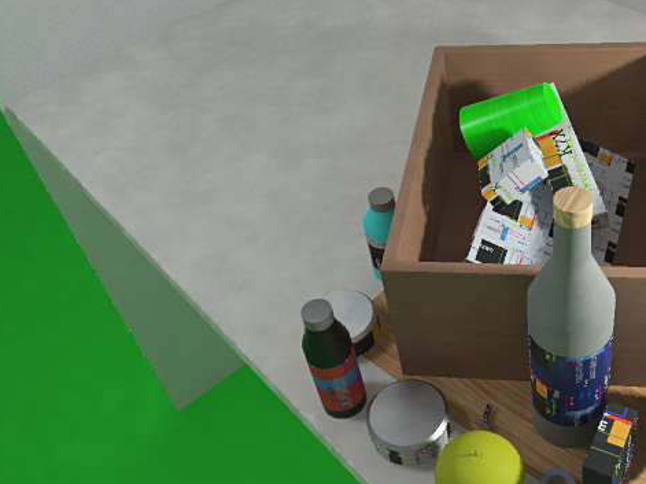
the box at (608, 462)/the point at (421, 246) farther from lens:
The point at (421, 246).
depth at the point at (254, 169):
120.1cm.
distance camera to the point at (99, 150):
131.3cm.
